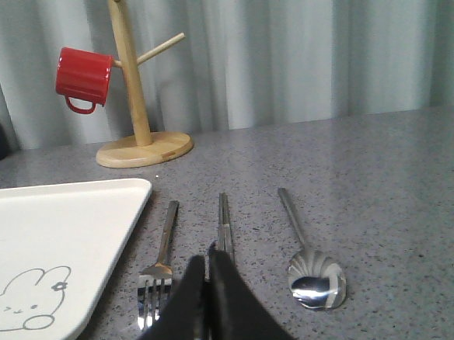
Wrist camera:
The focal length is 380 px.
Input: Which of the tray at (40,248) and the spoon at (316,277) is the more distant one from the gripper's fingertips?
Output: the tray
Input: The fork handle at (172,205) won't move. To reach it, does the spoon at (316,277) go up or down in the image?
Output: up
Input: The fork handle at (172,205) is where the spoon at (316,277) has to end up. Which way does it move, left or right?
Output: left
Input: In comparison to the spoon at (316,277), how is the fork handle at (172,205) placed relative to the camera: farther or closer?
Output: farther
